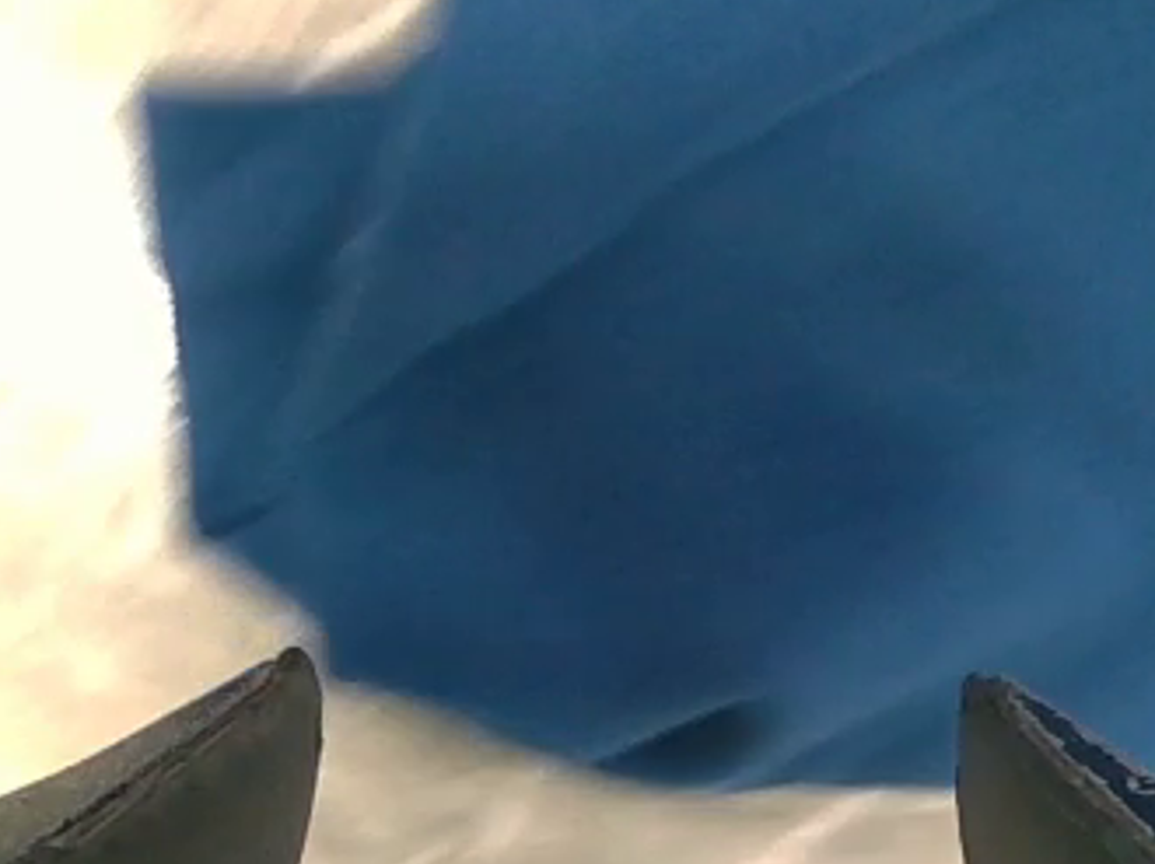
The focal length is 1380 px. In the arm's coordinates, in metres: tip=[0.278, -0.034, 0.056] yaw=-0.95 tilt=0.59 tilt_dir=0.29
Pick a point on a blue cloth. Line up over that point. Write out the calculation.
Blue cloth: at (992, 187)
Where the gripper would land: (578, 560)
Offset right in the image ≈ 0.055 m
Offset up in the image ≈ 0.051 m
Image right, in the arm's axes = (cos(yaw), sin(yaw)) = (cos(-0.95), sin(-0.95)) = (0.582, -0.813)
Image up, in the arm's axes = (-sin(yaw), cos(yaw)) = (0.813, 0.582)
Move = offset right · image right + offset up · image up = 0.055 · (0.582, -0.813) + 0.051 · (0.813, 0.582) = (0.073, -0.015) m
Target = tip + move = (0.278, -0.034) + (0.073, -0.015) = (0.351, -0.049) m
Length of the move = √(0.073² + (-0.015)²) = 0.075 m
Lined up before moving (within 0.02 m)? 0.075 ≥ 0.02, so no
